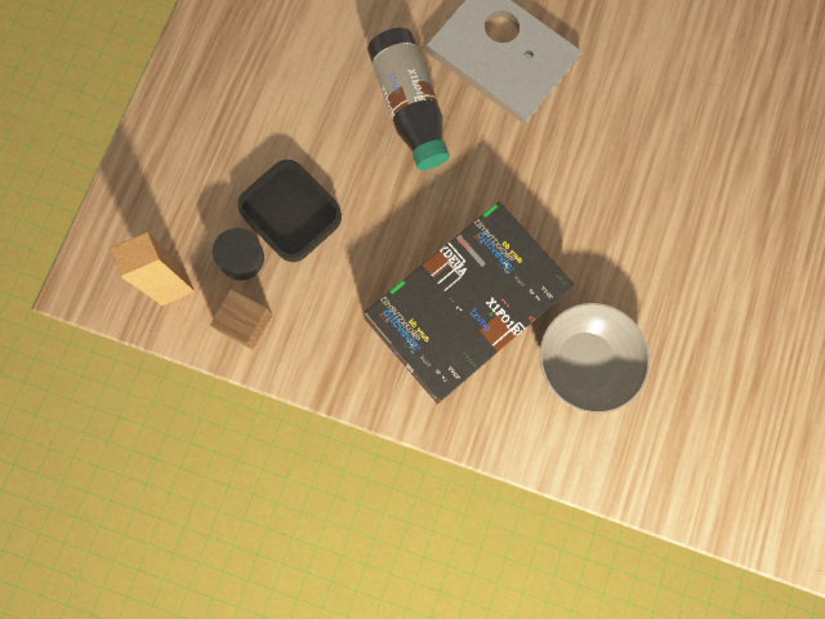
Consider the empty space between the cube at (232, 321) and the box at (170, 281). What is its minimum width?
3 centimeters.
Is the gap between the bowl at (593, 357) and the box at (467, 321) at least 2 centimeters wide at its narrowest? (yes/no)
No.
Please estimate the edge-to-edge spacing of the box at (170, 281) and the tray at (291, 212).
6 centimeters.
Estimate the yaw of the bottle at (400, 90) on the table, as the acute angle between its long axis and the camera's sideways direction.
71 degrees.
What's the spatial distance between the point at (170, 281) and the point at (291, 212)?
12 centimeters.
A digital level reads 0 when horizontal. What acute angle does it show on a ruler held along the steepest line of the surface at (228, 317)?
0 degrees.
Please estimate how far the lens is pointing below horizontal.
79 degrees.
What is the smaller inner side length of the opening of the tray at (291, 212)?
6 centimeters.
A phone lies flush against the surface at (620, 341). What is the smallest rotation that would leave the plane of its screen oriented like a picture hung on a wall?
50 degrees.
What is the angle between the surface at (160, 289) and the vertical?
0 degrees.
